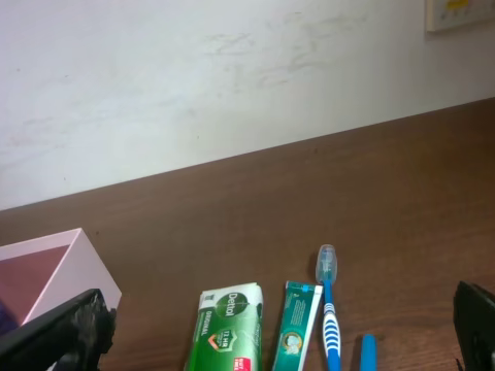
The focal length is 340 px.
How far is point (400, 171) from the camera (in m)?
0.464
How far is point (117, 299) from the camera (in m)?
0.348
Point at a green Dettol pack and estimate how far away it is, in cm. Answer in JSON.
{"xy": [227, 331], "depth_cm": 25.6}
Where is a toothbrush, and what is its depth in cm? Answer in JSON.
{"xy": [326, 264], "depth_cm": 31.1}
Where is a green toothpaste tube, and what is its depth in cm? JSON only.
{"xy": [301, 300], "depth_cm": 29.1}
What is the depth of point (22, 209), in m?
0.621
